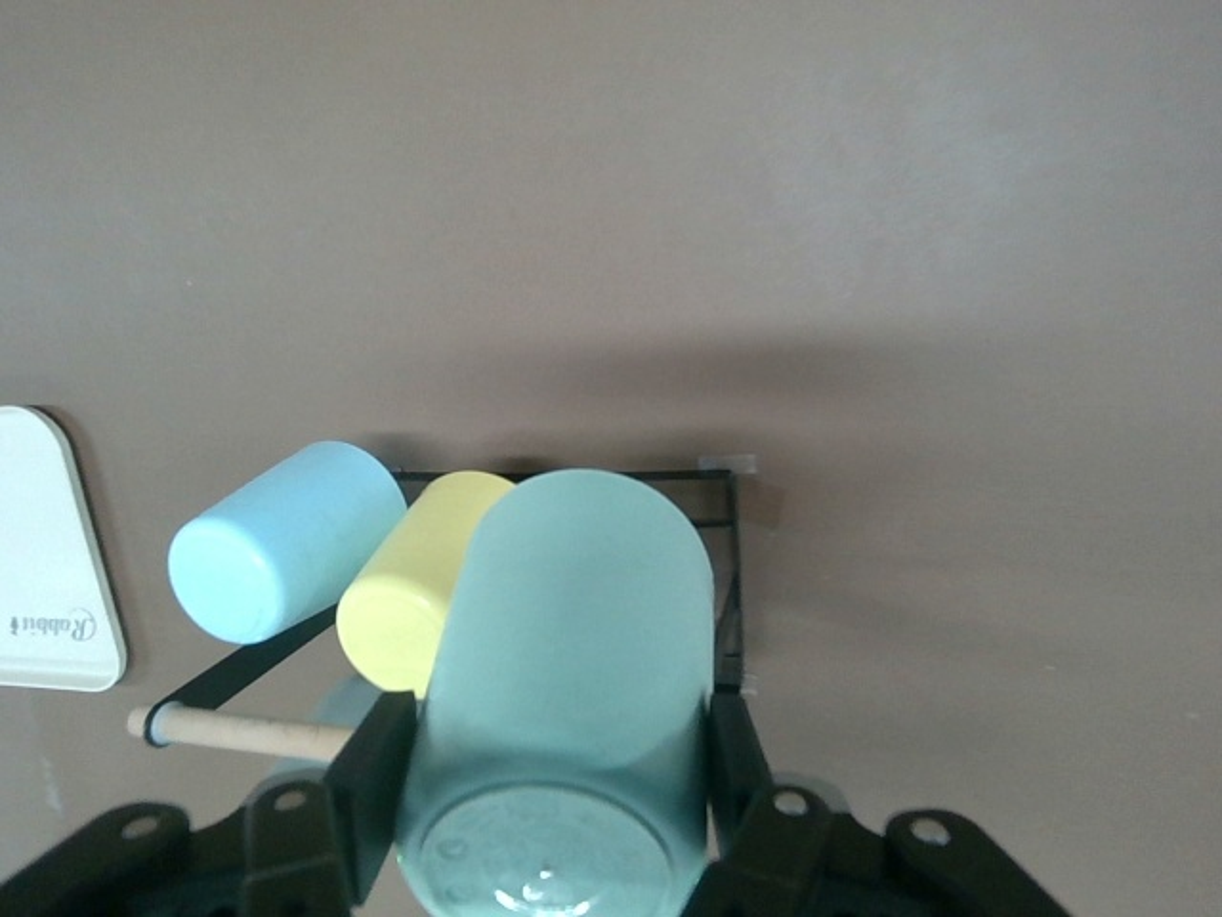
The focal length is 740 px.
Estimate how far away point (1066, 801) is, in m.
0.397
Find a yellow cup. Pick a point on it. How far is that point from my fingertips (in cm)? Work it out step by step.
Where the fingertips would meet: pixel (567, 730), depth ≈ 16.4 cm
Yellow cup: pixel (392, 612), depth ≈ 27.7 cm
Ahead = object depth - fingertip depth = 27.7 - 16.4 = 11.3 cm
Right of the fingertips ≈ -7.3 cm
Down from the fingertips ≈ -0.3 cm
Distance = √(ahead² + right² + down²) = √(11.3² + (-7.3)² + (-0.3)²) = 13.5 cm
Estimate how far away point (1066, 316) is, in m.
0.334
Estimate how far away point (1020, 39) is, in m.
0.311
